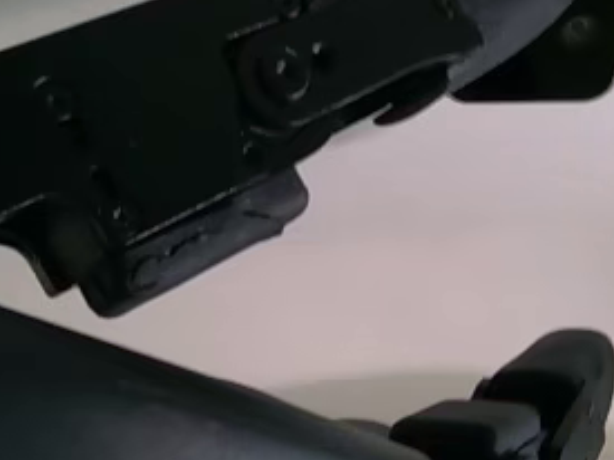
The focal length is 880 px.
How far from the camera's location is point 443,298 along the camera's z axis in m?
0.99

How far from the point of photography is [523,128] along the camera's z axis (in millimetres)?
487

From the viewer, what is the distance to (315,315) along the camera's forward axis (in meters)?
0.96

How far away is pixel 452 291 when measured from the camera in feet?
3.25

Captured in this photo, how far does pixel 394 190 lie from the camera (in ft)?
1.99

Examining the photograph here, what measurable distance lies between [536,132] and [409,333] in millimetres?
517

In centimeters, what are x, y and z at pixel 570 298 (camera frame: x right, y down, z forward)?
(31.1, 8.0, 101.4)

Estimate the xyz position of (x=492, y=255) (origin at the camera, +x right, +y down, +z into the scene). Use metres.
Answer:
(0.214, 0.030, 0.998)

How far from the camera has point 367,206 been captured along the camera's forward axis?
650 millimetres

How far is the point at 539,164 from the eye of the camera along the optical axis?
57.7 cm

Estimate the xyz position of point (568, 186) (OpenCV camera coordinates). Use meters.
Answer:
(0.204, -0.034, 0.670)

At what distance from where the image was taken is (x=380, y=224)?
732mm

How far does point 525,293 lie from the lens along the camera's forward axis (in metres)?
1.01
